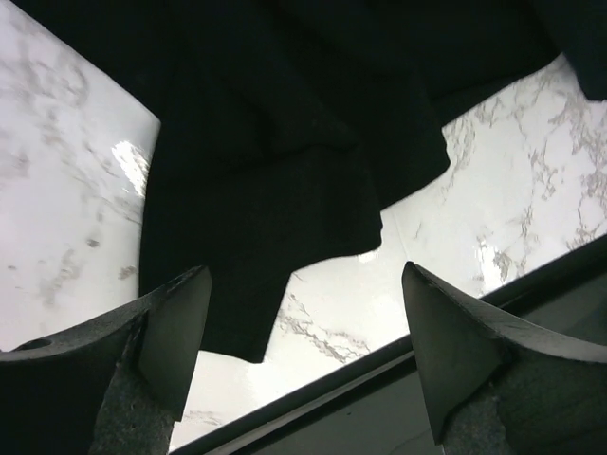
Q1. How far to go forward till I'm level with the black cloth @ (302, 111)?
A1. Roughly 0.081 m.

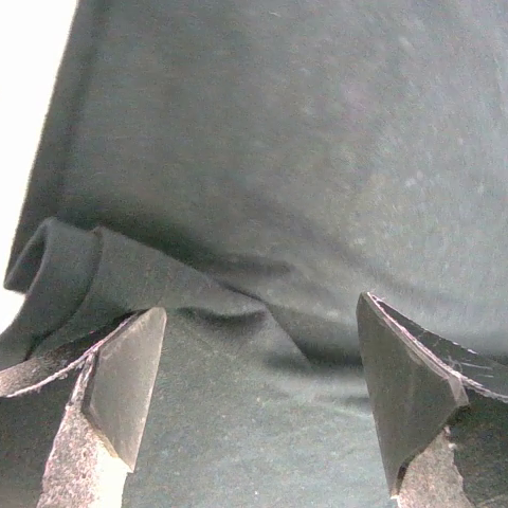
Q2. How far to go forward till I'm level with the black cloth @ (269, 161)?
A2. Roughly 0.044 m.

